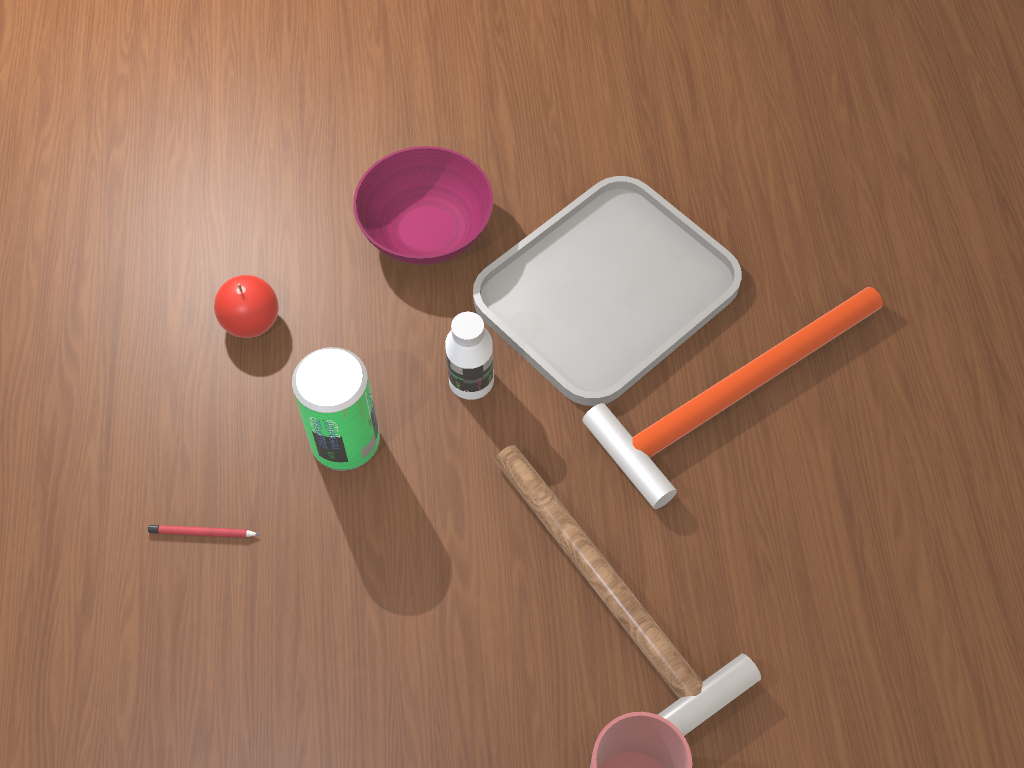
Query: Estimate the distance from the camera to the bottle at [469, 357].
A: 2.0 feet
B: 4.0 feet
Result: B
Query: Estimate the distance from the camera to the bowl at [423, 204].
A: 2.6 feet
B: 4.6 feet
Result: B
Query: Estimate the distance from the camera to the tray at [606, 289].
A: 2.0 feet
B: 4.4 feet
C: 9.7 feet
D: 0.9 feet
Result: B
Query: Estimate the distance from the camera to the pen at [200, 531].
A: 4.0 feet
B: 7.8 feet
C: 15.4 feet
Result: A
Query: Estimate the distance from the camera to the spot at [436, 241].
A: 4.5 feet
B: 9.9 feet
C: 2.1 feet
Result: A
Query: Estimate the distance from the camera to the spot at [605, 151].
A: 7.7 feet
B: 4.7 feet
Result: B
